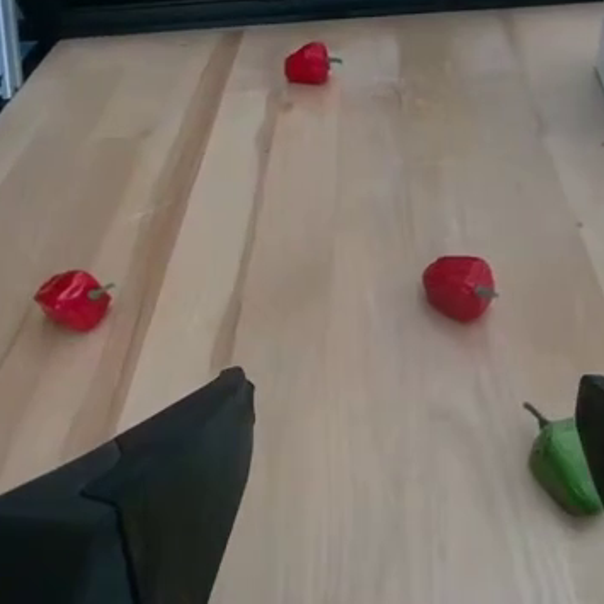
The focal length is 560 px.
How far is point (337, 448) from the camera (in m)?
0.23
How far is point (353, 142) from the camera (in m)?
0.38
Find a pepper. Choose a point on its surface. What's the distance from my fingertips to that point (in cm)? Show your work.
Where the fingertips would meet: pixel (427, 394), depth ≈ 10.9 cm
Pepper: pixel (72, 296), depth ≈ 27.4 cm
Ahead = object depth − fingertip depth = 27.4 − 10.9 = 16.5 cm
Right of the fingertips ≈ -16.0 cm
Down from the fingertips ≈ -2.0 cm
Distance = √(ahead² + right² + down²) = √(16.5² + (-16.0)² + (-2.0)²) = 23.1 cm
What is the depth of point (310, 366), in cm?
26.2
